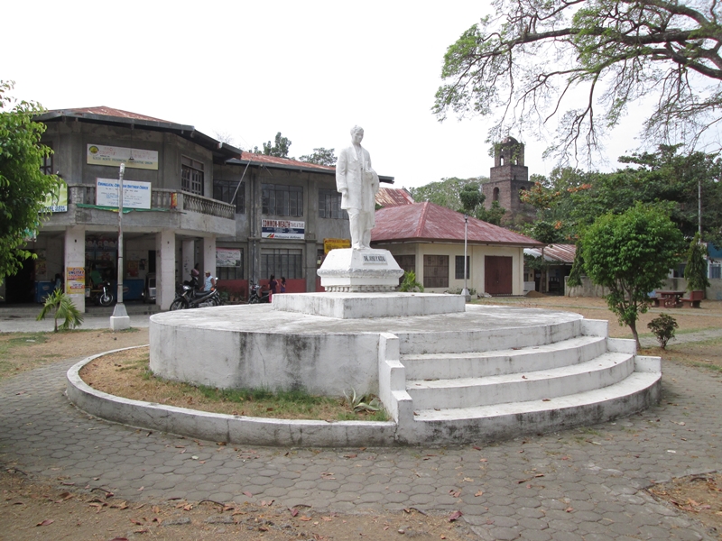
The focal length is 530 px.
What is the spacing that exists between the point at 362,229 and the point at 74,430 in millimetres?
5277

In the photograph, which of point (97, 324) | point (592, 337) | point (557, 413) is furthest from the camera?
point (97, 324)

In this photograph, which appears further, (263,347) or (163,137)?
(163,137)

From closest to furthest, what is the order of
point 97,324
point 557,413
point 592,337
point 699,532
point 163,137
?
1. point 699,532
2. point 557,413
3. point 592,337
4. point 97,324
5. point 163,137

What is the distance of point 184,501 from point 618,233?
8.61m

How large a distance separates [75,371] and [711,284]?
29.0 m

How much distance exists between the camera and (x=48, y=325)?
14.4 m

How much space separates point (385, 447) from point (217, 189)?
18726 mm

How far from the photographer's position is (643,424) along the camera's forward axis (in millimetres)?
5102

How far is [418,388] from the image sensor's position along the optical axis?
4.73 metres

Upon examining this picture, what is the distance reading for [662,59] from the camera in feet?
31.5

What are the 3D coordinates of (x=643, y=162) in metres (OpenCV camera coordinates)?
(14.93, -5.69, 27.80)

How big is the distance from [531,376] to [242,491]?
309 centimetres

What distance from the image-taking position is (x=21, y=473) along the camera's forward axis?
12.8 feet

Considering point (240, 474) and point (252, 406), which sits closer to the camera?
point (240, 474)

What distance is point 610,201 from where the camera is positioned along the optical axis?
27047mm

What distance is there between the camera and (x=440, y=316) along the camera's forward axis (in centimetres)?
749

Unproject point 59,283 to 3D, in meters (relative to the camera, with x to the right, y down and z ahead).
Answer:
(-10.77, 0.47, 18.78)

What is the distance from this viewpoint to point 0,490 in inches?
142

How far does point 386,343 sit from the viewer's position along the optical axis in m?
4.90

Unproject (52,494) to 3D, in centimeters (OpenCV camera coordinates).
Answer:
(-207, 151, 354)

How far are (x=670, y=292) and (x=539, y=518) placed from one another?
2125cm

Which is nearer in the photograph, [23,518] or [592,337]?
[23,518]
